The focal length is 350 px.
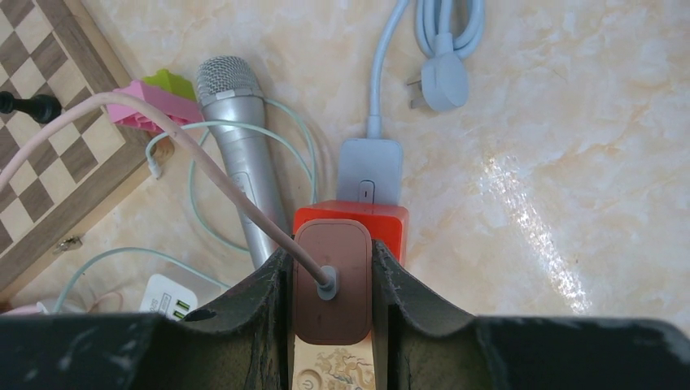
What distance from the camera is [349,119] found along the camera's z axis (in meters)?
0.274

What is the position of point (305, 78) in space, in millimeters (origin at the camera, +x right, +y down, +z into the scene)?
(-32, -95, 281)

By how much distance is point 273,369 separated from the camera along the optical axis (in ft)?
0.300

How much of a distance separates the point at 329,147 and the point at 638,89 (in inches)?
8.43

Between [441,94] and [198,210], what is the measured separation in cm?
22.1

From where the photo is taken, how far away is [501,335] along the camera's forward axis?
38 mm

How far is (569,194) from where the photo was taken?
242 millimetres

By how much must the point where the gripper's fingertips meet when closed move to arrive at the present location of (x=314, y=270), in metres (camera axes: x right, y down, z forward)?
(-0.006, 0.003, -0.036)

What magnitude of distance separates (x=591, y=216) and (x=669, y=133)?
0.070 m

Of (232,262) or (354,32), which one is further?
(232,262)

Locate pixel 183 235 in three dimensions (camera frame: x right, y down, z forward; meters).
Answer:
(-0.144, 0.034, 0.312)

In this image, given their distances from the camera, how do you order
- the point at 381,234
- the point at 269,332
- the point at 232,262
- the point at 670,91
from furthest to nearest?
the point at 232,262
the point at 670,91
the point at 381,234
the point at 269,332

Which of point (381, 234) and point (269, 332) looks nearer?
point (269, 332)

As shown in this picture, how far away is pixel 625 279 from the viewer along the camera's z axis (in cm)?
23.6

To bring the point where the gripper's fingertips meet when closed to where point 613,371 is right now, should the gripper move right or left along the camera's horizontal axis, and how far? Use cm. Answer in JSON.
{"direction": "right", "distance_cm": 2.8}

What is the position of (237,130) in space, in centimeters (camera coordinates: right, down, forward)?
(-7.8, -4.8, 25.3)

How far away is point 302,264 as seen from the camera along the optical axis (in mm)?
114

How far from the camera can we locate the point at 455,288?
26.1cm

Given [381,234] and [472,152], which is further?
[472,152]

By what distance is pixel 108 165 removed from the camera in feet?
0.975

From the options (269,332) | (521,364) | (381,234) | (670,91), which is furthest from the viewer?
(670,91)

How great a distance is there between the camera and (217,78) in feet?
0.816

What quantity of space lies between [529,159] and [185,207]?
28.0cm

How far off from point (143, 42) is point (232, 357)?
34.7 centimetres

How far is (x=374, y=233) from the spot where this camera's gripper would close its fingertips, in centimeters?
4.2

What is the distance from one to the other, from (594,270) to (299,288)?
0.731 ft

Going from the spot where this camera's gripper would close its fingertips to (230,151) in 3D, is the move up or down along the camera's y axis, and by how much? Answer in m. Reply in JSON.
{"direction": "up", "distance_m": 0.054}
